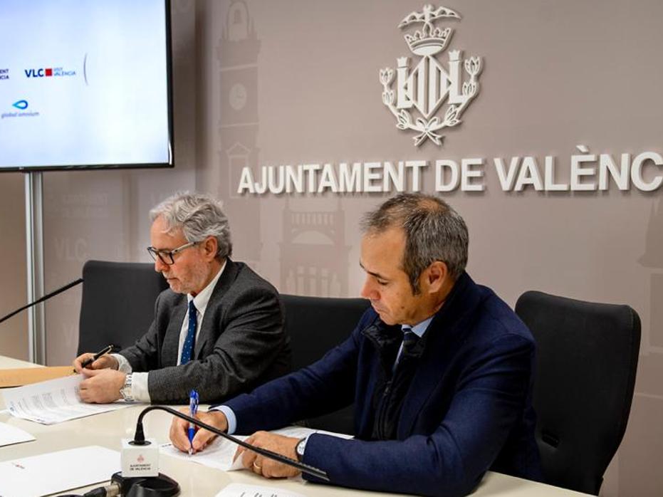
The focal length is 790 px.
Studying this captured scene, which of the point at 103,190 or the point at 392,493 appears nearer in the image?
the point at 392,493

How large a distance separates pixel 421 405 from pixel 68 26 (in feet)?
8.95

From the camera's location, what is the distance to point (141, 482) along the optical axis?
1364 millimetres

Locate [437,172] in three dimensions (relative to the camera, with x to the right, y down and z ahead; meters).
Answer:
(0.38, -0.27, 2.86)

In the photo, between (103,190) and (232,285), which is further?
(103,190)

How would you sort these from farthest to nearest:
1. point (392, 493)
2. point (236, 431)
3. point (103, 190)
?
point (103, 190) → point (236, 431) → point (392, 493)

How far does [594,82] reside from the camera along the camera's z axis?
251 cm

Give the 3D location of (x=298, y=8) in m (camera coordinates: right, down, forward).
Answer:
(-0.14, -0.99, 3.26)

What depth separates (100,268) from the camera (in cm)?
303

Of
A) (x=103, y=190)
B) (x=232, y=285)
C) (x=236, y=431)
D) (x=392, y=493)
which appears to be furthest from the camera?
(x=103, y=190)

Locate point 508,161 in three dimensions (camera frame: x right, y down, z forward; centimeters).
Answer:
(60, -29, 270)

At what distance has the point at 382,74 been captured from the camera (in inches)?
118

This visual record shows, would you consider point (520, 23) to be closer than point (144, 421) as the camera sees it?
No

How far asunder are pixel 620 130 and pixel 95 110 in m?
2.25

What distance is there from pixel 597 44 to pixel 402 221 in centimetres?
127

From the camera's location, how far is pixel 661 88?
2386mm

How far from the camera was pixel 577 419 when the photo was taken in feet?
5.61

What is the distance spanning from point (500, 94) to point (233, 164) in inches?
52.5

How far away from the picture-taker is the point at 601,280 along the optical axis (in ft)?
8.29

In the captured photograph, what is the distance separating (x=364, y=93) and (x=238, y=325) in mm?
1247

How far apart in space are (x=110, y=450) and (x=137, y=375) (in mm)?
421

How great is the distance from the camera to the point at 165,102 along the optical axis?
3.44 meters

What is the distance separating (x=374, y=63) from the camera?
302cm
